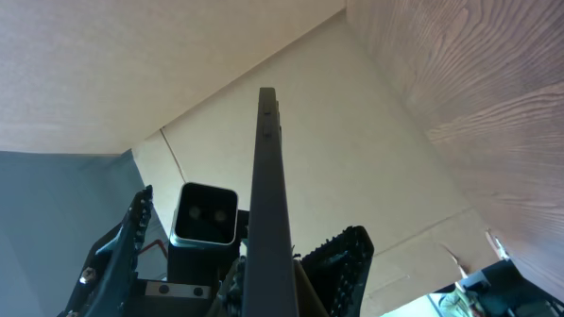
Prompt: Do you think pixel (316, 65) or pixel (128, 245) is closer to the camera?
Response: pixel (128, 245)

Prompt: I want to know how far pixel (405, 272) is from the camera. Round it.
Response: 81 centimeters

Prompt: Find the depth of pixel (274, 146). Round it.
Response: 11 centimeters

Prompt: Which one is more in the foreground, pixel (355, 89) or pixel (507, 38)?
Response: pixel (507, 38)

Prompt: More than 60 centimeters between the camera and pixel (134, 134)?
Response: yes

